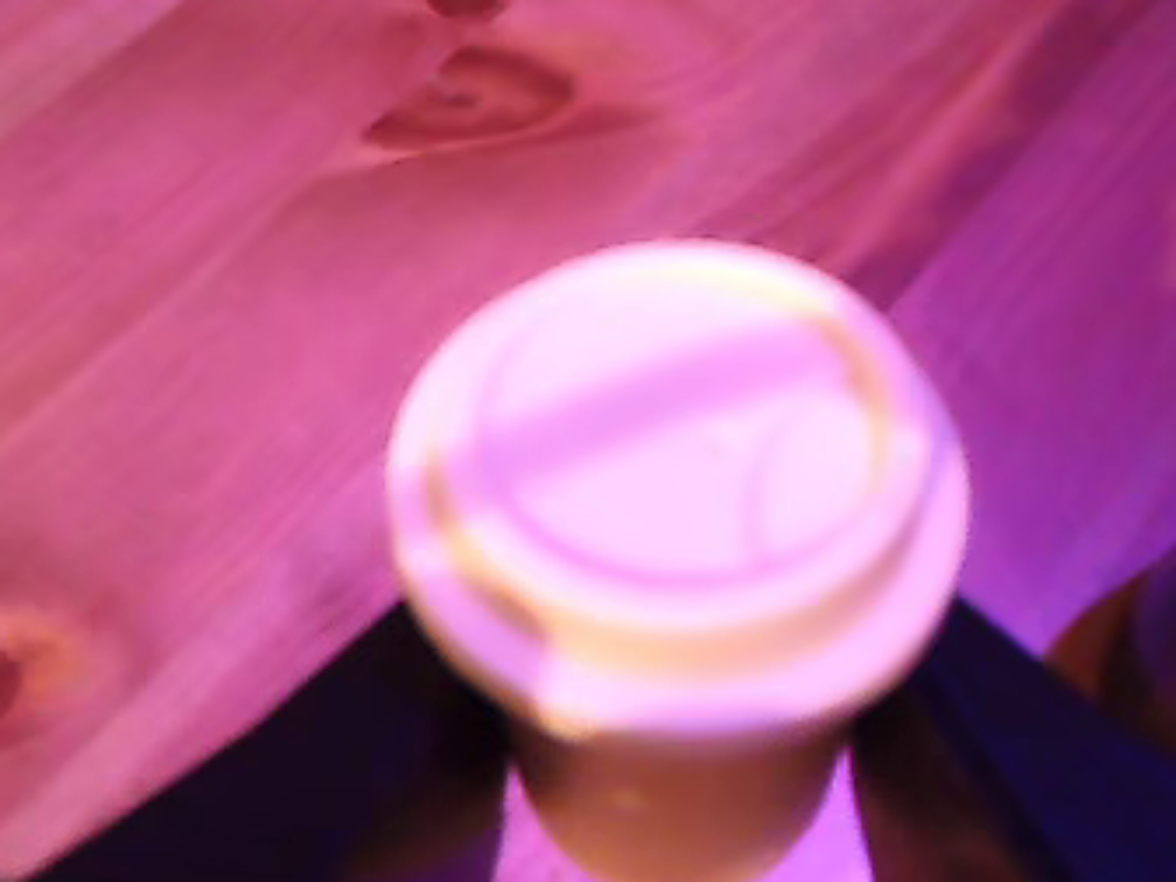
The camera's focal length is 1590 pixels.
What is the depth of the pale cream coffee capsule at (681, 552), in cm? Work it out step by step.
Physical size ≈ 3.0 cm
Endpoints: (473, 682), (934, 397)
Apparent size = √((934 - 473)² + (682 - 397)²) = 542 px
Distance from the camera = focal length × physical size / apparent size = 1590 × 3.0 / 542 = 8.8 cm
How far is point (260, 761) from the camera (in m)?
0.093
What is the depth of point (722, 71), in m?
0.295
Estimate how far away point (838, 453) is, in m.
0.087
